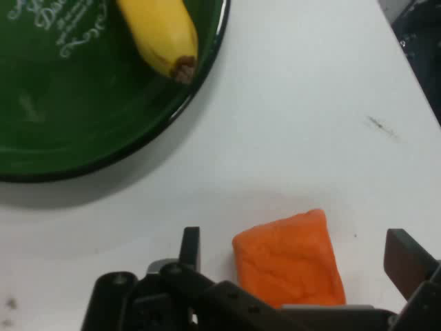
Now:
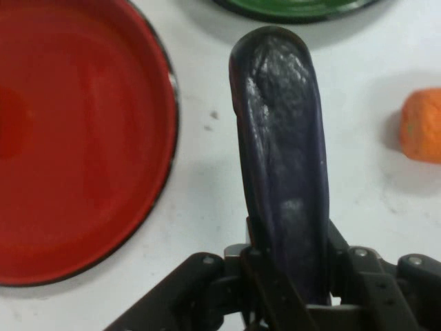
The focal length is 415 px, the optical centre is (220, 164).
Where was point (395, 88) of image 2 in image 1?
[235, 226]
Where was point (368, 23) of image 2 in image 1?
[184, 152]
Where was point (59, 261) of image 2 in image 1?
out of view
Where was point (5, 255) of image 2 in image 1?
out of view
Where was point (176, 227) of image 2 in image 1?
out of view
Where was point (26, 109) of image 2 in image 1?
out of view
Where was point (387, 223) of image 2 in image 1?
out of view
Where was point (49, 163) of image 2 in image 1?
out of view
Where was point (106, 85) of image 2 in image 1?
out of view
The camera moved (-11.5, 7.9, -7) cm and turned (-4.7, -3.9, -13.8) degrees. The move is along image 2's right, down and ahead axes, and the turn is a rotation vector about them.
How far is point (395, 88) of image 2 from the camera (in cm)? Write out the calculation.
Same point in image 1: (235, 226)
Lens distortion: small
With the camera's turn undone = (235, 226) rotated by (4.7, 3.9, 13.8) degrees = (252, 197)
Parallax in x = 252 - 395 = -143 px
Pixels from centre = 252 - 220 = 32 px
Depth = (focal length * move right - pixels from centre * move ahead) / parallax = (415 * (-11.5) - 32 * (-7)) / (-143) = (-4772.5 - (-224)) / (-143) = -4548.5 / (-143) = 31.8 cm
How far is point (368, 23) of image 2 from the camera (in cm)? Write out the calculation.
Same point in image 1: (184, 152)
Lens distortion: small
With the camera's turn undone = (184, 152) rotated by (4.7, 3.9, 13.8) degrees = (220, 113)
Parallax in x = 220 - 368 = -148 px
Pixels from centre = 220 - 220 = 0 px
Depth = (focal length * move right - pixels from centre * move ahead) / parallax = (415 * (-11.5) - 0 * (-7)) / (-148) = (-4772.5 - 0) / (-148) = -4772.5 / (-148) = 32.2 cm
